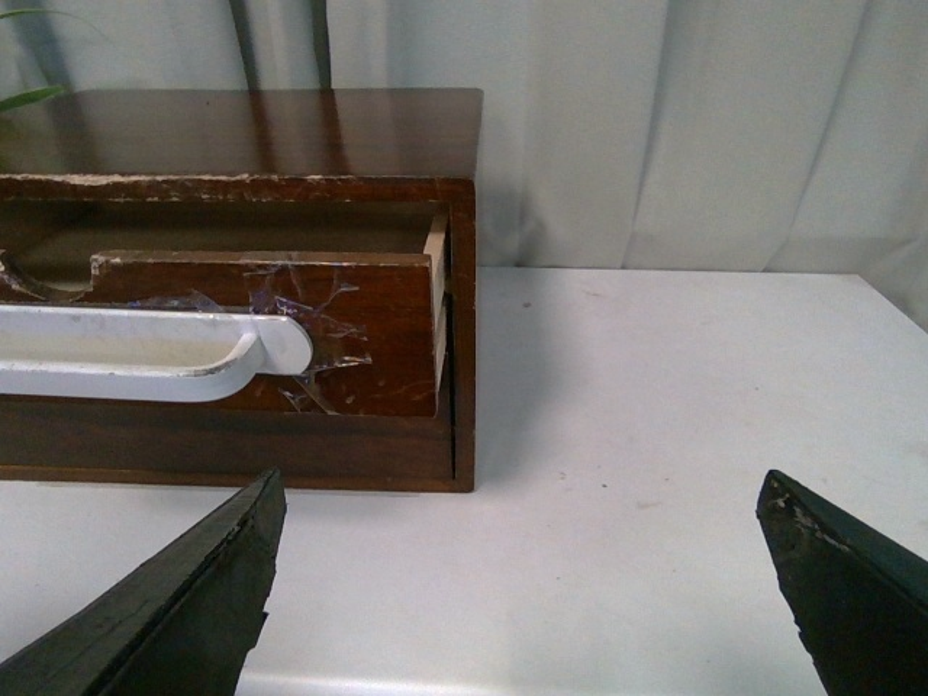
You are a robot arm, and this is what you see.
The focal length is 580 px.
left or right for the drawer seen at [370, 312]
That's left.
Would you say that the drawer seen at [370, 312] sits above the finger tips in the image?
Yes.
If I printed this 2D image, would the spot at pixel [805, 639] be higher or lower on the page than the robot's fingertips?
The spot at pixel [805, 639] is lower in the 2D image.
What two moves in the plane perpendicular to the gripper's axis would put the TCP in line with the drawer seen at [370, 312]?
It's 48 mm left and 36 mm down.
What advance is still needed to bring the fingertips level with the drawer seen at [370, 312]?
Still 142 mm.
